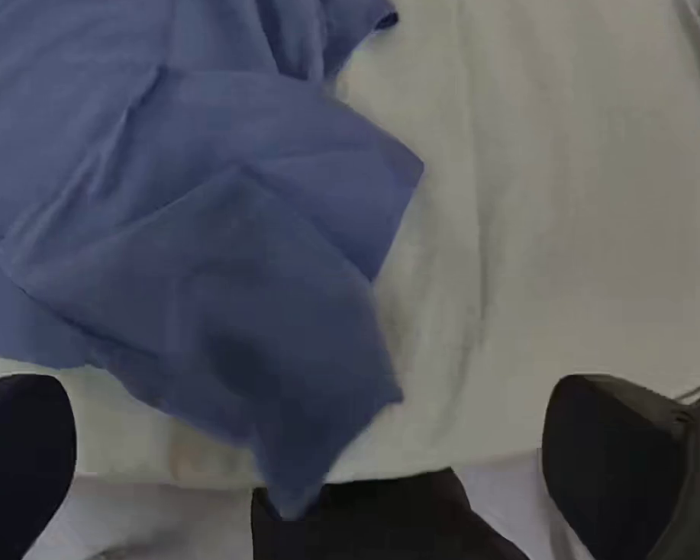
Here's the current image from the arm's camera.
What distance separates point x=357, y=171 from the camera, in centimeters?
21.1
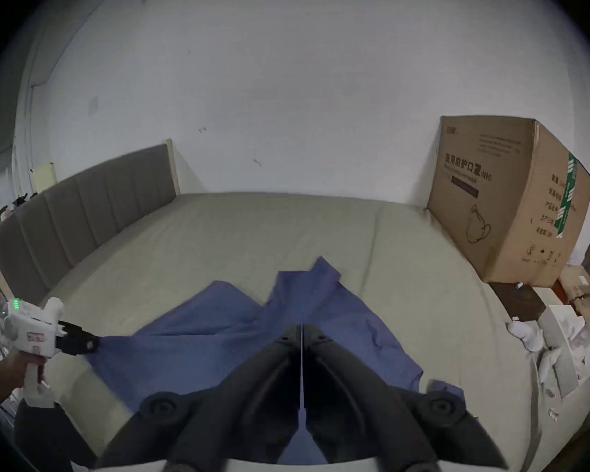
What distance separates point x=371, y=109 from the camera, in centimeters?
76.7
